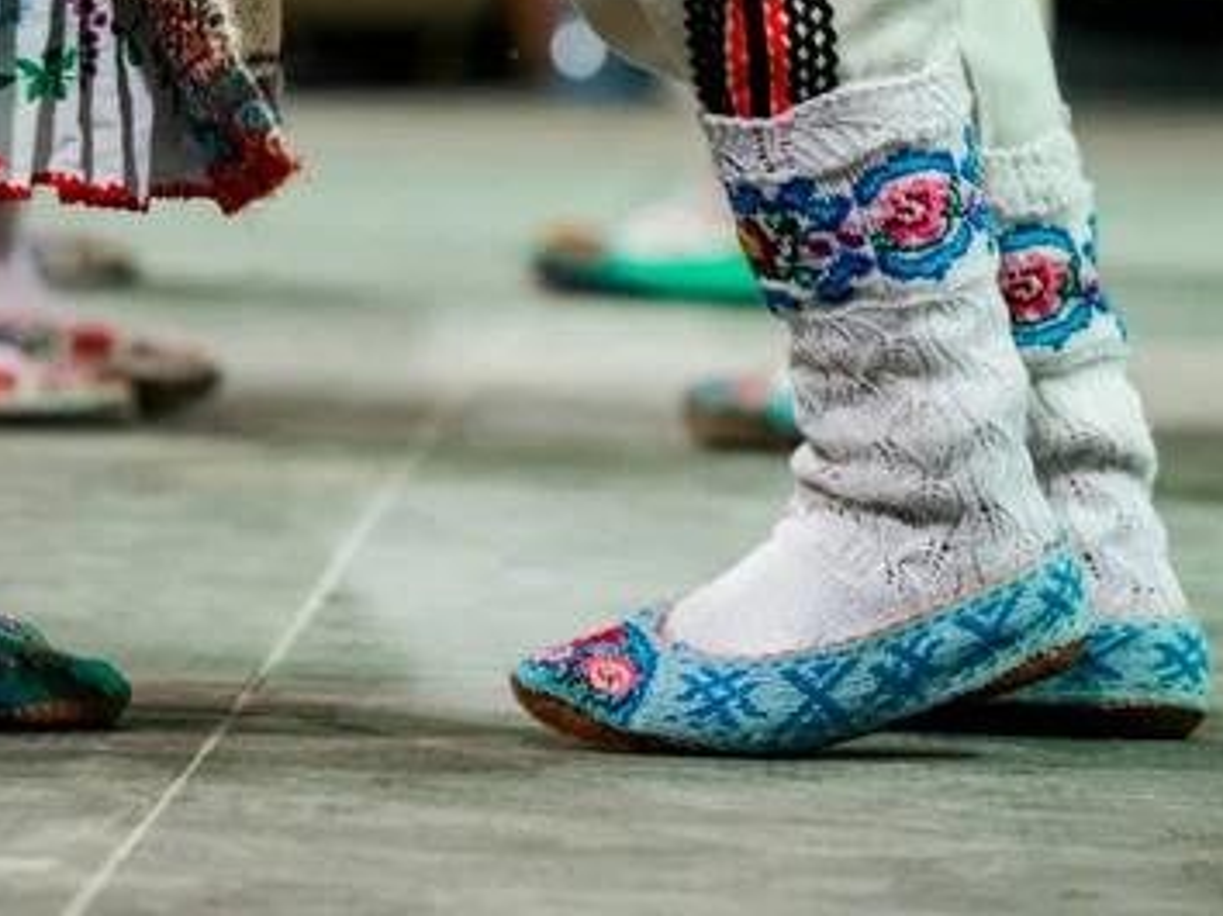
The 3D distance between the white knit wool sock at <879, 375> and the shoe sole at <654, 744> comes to 0.2 meters.
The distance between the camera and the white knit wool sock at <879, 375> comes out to 2.6 meters.
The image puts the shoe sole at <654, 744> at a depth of 2.6 meters.
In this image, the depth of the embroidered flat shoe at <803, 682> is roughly 2.6 meters.
